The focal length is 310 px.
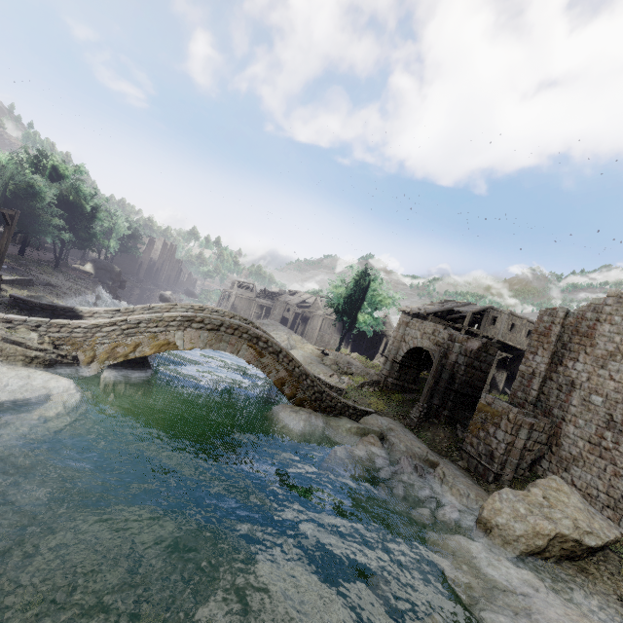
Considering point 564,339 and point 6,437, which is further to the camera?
point 564,339

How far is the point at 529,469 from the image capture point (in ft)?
49.5

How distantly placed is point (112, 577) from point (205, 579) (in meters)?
2.04

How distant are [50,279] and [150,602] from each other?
33.1m

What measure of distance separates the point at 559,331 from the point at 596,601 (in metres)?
11.0

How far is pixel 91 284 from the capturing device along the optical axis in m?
40.6

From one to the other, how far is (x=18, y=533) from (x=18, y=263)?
3264cm

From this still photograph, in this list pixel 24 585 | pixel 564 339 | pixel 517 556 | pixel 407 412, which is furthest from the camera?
pixel 407 412

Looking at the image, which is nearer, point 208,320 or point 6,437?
point 6,437

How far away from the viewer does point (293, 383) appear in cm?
1748

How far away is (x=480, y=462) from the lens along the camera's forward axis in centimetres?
1516

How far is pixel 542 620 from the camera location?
781cm

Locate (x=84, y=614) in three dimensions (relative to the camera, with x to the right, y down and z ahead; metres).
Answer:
(-4.41, 5.89, 6.05)

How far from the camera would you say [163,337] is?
14.6m

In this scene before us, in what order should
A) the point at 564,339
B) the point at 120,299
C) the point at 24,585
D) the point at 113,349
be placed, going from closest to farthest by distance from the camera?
the point at 24,585 → the point at 113,349 → the point at 564,339 → the point at 120,299

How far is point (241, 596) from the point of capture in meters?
7.41

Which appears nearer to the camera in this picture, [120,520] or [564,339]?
[120,520]

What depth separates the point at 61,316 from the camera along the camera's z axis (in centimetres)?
1623

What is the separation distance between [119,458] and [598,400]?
64.5 feet

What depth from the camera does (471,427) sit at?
16.2m

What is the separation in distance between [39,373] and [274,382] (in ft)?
32.5

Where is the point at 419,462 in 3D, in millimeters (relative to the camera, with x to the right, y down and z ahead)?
(5393, 7589, 15617)

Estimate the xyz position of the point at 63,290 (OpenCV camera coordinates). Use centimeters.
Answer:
(-2275, -192, 2861)
